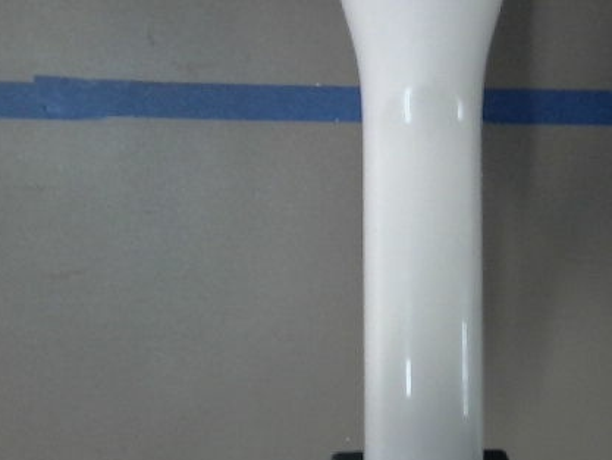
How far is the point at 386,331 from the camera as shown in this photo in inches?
5.19

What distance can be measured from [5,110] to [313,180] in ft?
0.279

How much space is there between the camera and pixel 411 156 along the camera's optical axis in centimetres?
12.8

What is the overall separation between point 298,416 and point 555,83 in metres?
0.131

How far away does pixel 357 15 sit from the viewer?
0.132 m

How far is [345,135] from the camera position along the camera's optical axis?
7.50 inches

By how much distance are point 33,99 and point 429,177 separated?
0.118 m

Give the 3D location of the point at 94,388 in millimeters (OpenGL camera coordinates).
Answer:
(-67, -50, -222)

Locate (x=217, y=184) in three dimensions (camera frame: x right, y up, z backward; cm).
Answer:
(-2.5, 1.3, -19.7)

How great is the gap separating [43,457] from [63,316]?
5.4 centimetres

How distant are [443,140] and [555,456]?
0.489 feet

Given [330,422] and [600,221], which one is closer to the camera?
[600,221]

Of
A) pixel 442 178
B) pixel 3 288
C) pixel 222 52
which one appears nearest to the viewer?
pixel 442 178

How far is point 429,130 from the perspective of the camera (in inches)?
5.02

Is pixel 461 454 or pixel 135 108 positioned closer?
pixel 461 454

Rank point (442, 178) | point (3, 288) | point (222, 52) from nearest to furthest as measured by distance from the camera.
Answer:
point (442, 178), point (222, 52), point (3, 288)

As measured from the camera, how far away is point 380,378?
13.3 cm

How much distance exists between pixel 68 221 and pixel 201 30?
0.068m

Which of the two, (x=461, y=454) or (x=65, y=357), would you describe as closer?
(x=461, y=454)

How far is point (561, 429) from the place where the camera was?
22.2 cm

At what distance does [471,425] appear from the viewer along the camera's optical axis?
0.130 meters

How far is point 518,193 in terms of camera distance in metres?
0.194

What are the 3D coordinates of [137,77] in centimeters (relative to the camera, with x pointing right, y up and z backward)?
(-4.5, 4.1, -18.8)
